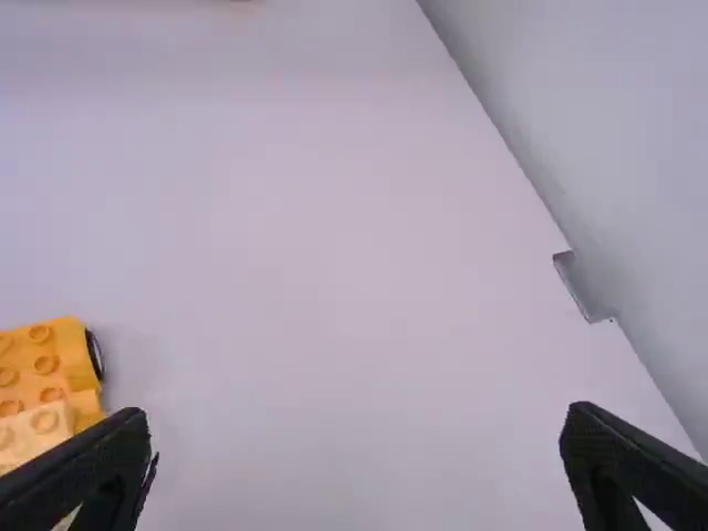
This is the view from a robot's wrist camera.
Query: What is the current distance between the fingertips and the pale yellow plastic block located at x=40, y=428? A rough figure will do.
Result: About 16 centimeters
